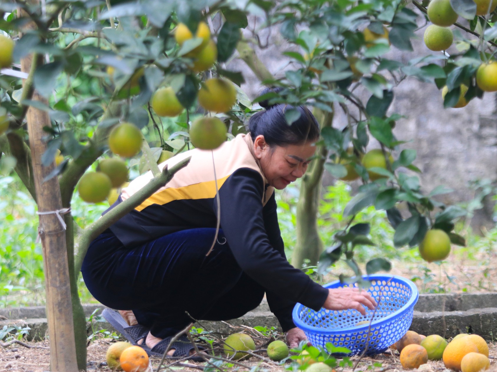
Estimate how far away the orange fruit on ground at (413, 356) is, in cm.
518.0
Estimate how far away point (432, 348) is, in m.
5.299
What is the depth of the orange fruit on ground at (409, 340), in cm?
538.6
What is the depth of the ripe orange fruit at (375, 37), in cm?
472.4
